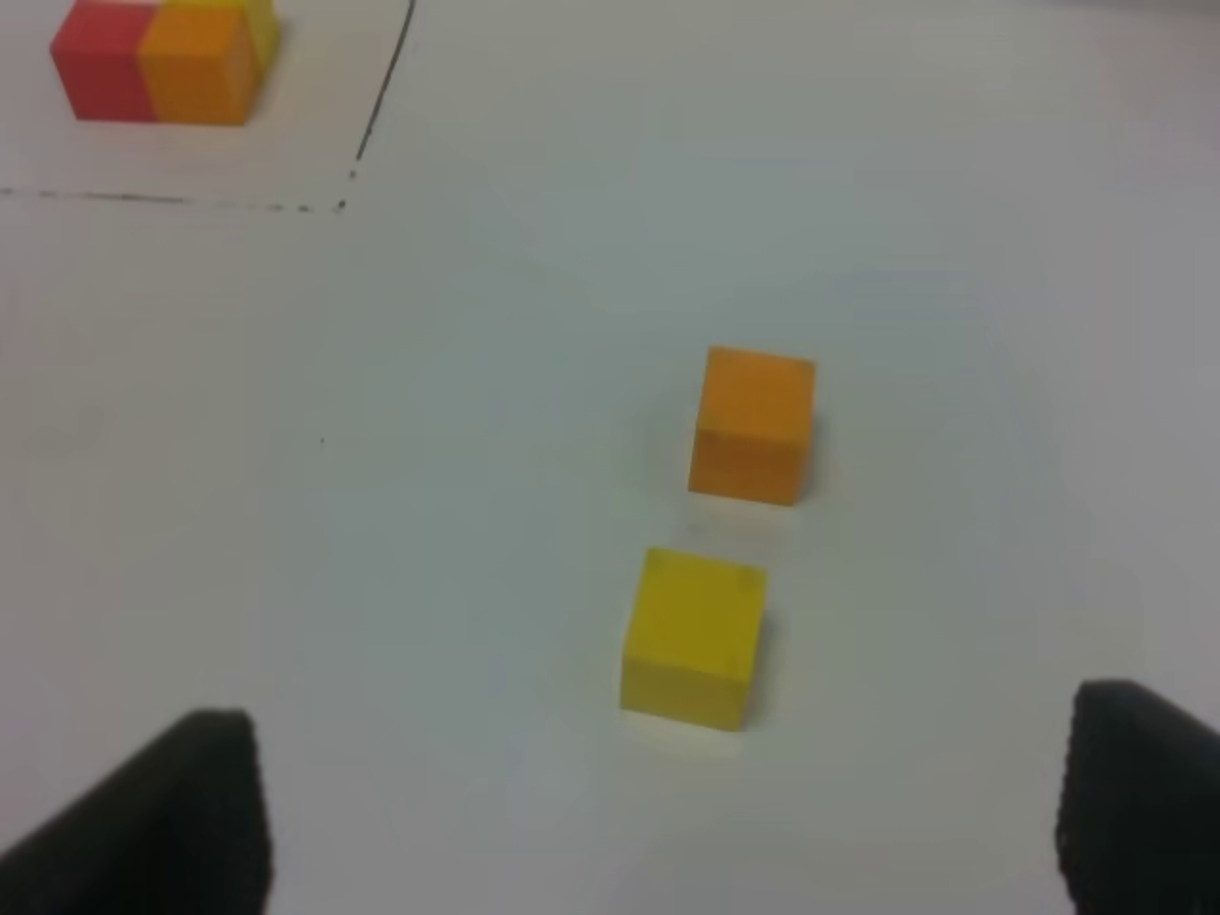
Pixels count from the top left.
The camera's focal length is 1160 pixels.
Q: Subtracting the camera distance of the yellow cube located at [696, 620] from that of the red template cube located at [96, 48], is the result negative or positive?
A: Positive
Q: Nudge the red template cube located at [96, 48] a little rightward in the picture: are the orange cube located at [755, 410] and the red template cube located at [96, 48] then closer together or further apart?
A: Closer together
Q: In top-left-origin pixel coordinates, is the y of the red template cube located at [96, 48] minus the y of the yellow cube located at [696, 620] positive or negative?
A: Negative
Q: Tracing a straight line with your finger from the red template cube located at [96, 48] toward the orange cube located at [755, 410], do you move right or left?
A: Right
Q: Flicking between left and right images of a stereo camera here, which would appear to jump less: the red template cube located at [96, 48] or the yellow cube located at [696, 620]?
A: The red template cube
